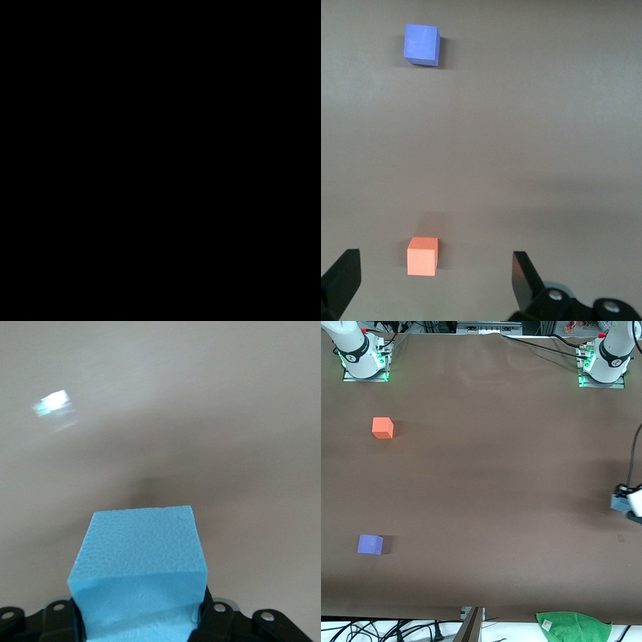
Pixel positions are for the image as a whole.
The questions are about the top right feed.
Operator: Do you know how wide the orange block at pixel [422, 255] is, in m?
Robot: ~0.069m
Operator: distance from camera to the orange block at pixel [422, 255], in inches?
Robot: ~22.0in
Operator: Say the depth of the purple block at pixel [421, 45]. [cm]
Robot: ~48.4cm
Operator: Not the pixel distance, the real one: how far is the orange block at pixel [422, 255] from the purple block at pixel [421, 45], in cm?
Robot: ~43.0cm
